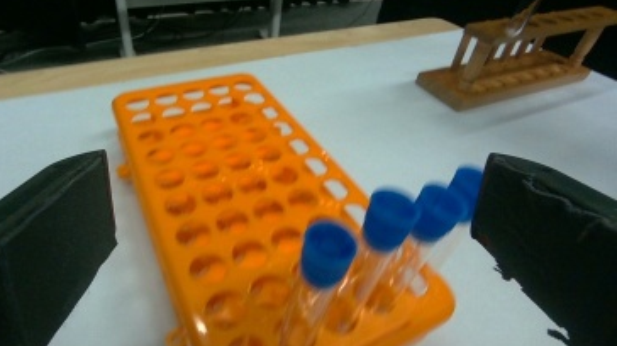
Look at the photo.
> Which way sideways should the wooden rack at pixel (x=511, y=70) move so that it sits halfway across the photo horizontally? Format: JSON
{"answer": "left"}
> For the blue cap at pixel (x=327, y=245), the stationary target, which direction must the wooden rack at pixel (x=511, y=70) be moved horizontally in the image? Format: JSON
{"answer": "left"}
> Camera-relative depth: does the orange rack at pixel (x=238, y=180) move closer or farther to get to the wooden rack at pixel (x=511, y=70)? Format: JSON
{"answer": "farther"}
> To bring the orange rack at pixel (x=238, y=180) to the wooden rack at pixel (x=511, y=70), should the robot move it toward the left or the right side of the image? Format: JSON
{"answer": "right"}
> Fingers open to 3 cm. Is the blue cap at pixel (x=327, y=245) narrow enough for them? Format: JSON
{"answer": true}
